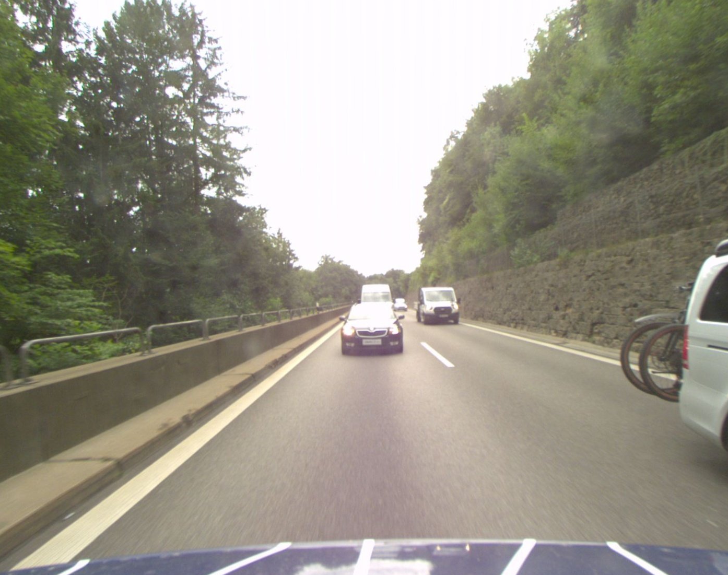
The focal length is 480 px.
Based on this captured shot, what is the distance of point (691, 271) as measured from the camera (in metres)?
4.09

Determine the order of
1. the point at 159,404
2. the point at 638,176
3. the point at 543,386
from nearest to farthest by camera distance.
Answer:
the point at 159,404 → the point at 543,386 → the point at 638,176

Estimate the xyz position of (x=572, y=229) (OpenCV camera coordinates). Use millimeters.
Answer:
(8483, -2365, 19334)

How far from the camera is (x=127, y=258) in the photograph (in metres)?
20.4

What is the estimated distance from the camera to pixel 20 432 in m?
4.11

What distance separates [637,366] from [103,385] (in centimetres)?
570

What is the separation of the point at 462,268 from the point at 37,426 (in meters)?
35.7

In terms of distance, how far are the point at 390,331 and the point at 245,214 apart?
2180 centimetres

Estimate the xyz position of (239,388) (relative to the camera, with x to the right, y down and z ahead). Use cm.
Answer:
(-221, 181, 845)

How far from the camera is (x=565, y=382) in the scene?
862 cm

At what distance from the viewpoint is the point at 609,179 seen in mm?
17515

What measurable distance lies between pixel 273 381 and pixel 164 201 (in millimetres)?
20398

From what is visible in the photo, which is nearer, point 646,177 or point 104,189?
point 646,177

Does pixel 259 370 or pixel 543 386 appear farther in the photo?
pixel 259 370

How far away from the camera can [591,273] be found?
14.6 m

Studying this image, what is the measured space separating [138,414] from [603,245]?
1471cm

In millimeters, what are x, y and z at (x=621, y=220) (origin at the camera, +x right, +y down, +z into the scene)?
(8297, -2139, 15249)

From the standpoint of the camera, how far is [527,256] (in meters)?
21.1

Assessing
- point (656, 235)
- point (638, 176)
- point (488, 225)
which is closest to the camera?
point (656, 235)

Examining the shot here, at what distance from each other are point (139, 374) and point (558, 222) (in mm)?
21665

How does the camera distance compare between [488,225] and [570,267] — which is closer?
[570,267]

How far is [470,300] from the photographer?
3180 cm

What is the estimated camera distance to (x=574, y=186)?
2015cm
